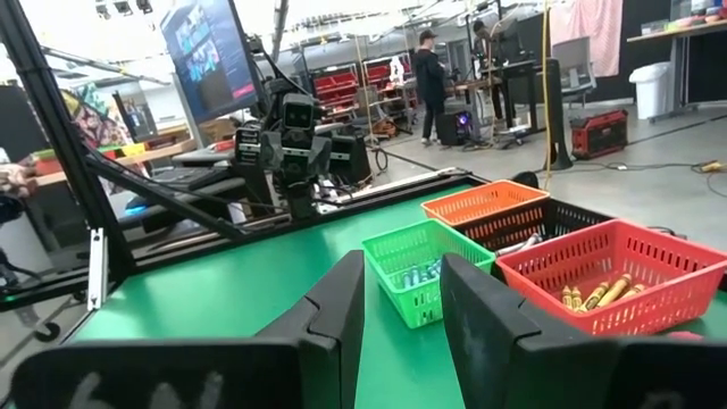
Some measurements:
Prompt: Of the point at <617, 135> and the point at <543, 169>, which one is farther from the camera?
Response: The point at <617, 135>

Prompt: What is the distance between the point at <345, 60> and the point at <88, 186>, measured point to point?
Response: 4.25 m

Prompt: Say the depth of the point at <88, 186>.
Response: 0.64 m

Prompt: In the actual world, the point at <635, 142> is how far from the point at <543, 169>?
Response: 1.08 m

